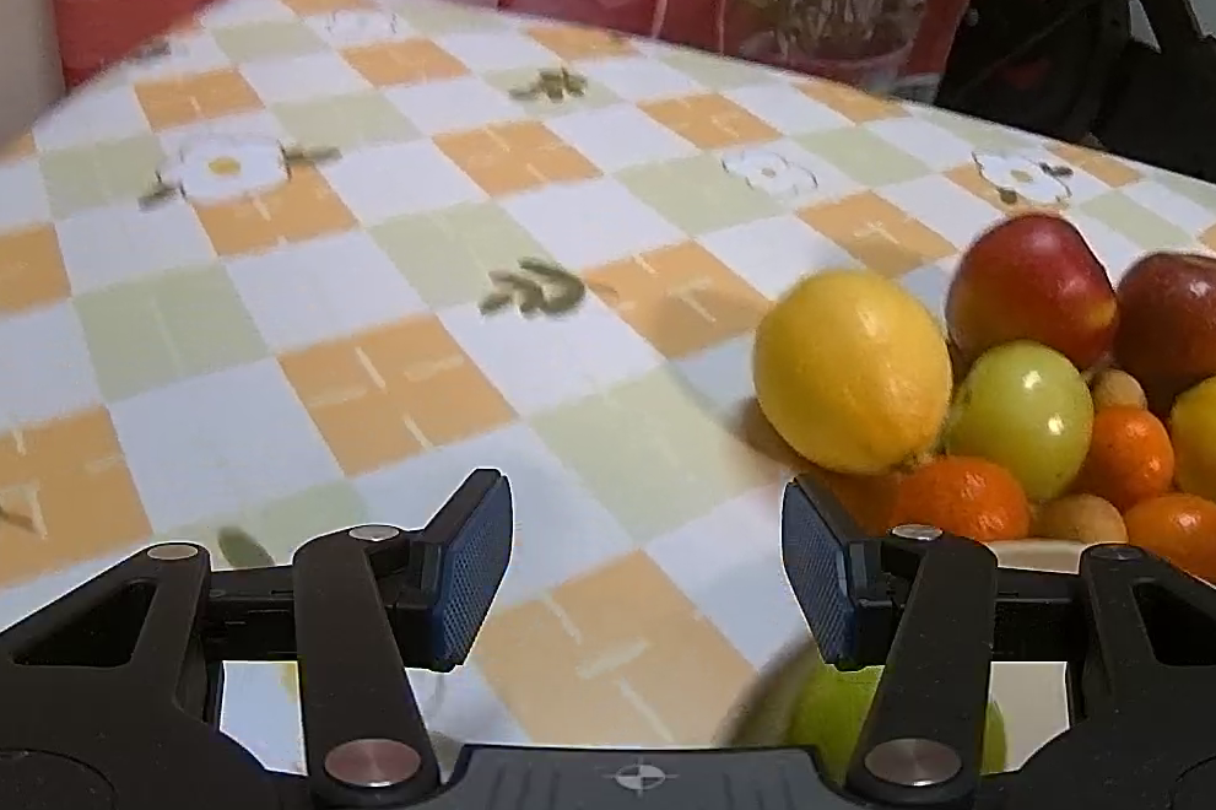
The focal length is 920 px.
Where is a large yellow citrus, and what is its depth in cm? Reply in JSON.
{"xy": [854, 374], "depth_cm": 23.6}
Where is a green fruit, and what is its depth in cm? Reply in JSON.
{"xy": [827, 717], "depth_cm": 15.4}
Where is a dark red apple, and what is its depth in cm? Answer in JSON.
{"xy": [1025, 280], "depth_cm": 27.4}
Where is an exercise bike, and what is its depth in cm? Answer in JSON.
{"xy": [1044, 53], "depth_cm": 132.5}
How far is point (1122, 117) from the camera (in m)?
1.274
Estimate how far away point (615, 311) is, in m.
0.311
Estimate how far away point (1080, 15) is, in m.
1.249
